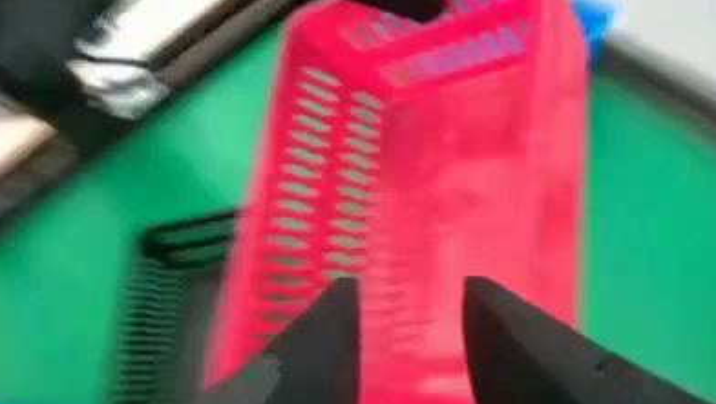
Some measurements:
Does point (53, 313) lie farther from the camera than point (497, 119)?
Yes.
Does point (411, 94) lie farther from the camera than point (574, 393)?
Yes.
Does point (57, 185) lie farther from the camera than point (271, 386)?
Yes.
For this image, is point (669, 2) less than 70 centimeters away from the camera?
No.
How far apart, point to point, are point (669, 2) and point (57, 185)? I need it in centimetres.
156.8 centimeters.
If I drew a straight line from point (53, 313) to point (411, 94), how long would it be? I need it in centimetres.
39.8 centimeters.
